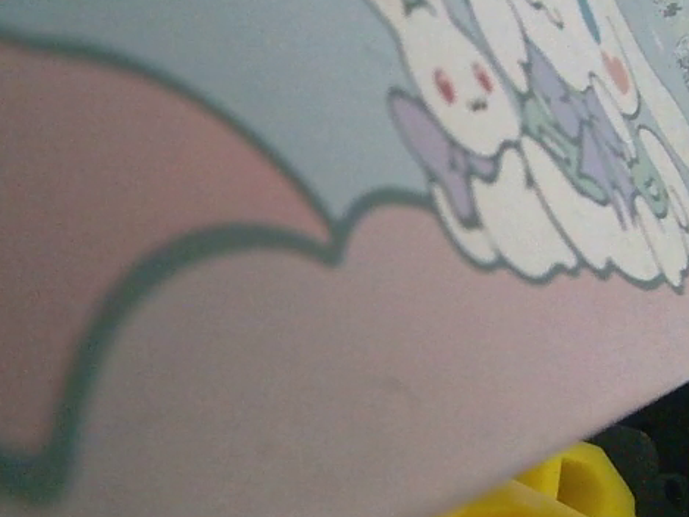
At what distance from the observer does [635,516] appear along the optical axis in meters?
0.120

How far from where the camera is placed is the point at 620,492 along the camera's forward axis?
121 mm

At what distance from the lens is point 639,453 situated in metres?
0.127

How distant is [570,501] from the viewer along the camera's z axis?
4.82 inches

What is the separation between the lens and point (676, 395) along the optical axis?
0.144 meters

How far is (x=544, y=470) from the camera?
12.1 centimetres

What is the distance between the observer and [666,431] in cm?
14.1

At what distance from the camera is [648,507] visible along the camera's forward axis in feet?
0.403

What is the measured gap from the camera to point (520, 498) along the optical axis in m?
0.072
